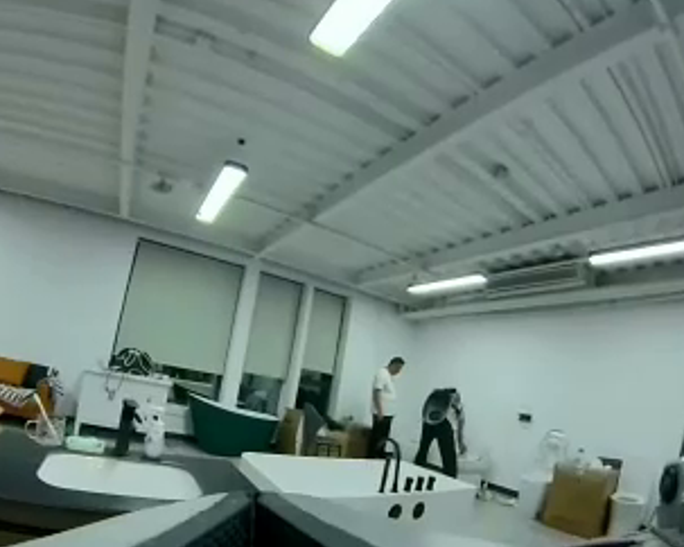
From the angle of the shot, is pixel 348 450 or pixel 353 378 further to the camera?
pixel 353 378

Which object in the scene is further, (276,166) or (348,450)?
(348,450)

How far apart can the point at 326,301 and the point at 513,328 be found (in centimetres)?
289.4

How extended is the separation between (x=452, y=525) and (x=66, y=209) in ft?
17.372

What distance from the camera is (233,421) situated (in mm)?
3629

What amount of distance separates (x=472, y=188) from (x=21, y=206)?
5167 mm

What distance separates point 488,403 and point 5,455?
5.481 m

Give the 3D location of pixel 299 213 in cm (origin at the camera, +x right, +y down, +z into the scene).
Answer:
(-47.0, -68.6, 388.8)

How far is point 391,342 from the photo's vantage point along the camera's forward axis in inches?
241.26

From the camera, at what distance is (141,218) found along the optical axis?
12.798 ft

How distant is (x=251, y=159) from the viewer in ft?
9.788

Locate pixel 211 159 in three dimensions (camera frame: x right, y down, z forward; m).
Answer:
(-1.166, -1.099, 2.989)

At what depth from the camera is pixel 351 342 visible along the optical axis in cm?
560.7

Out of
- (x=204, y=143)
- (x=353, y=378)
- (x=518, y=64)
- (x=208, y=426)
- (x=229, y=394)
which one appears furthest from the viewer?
(x=353, y=378)

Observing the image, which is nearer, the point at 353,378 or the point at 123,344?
the point at 123,344

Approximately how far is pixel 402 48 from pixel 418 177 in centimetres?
132.6

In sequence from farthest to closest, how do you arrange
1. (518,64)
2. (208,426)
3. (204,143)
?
1. (208,426)
2. (204,143)
3. (518,64)

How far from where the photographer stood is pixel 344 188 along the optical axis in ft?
10.646

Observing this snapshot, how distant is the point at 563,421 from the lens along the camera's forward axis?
398.7 centimetres

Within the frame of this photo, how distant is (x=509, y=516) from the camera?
10.337 ft

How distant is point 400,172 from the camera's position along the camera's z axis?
2750 millimetres

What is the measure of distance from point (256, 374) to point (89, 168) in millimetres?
3534

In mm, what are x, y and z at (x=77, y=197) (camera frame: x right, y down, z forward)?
(-3208, -1085, 3453)
